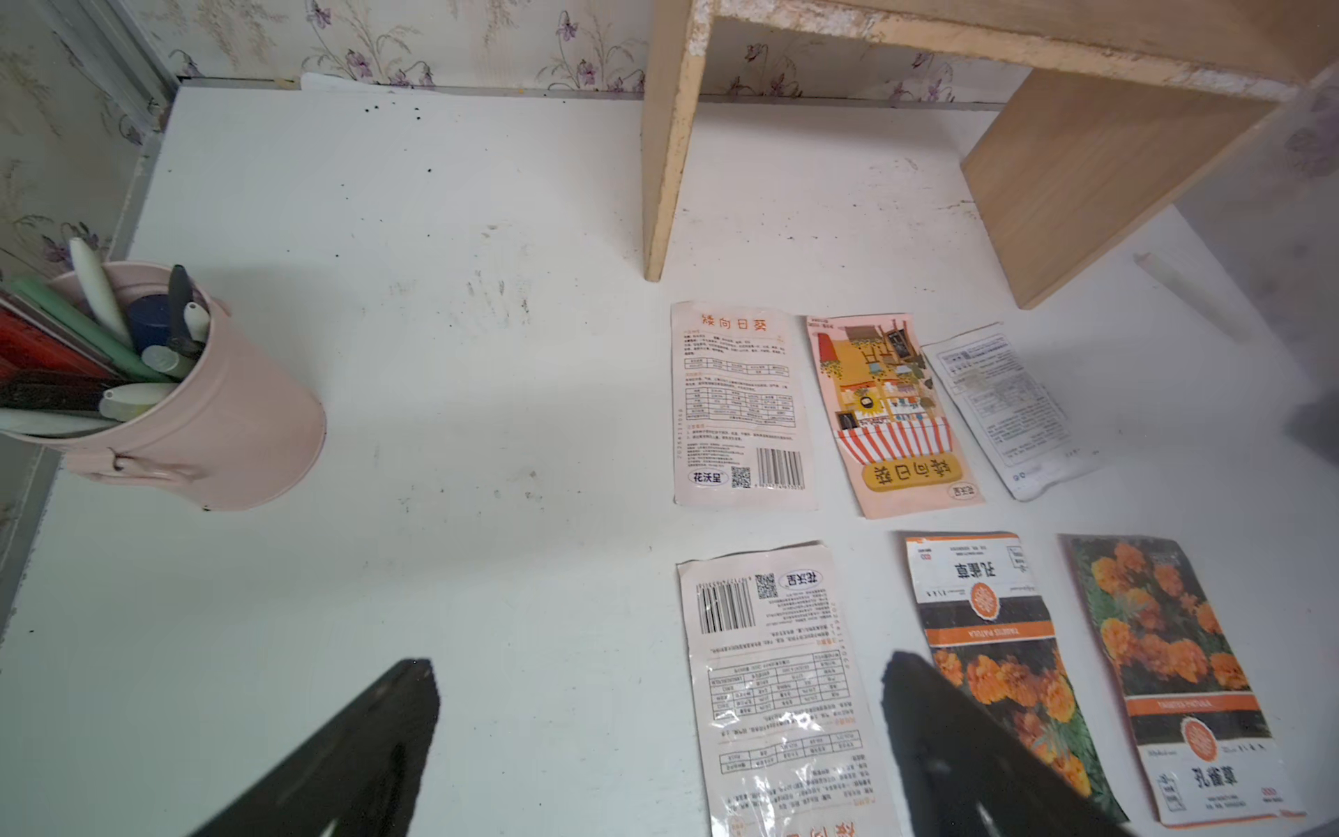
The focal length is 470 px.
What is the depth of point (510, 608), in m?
0.303
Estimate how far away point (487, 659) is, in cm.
28.9
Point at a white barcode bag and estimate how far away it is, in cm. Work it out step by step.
Position in the image: (774, 689)
Edges: (695, 712), (862, 687)
Span in the image = √((862 - 695)² + (712 - 687)²) = 169 px
True span ≈ 11.4 cm
Depth = focal length × true span / span in the image = 470 × 11.4 / 169 = 31.7 cm
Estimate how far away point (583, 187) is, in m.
0.458
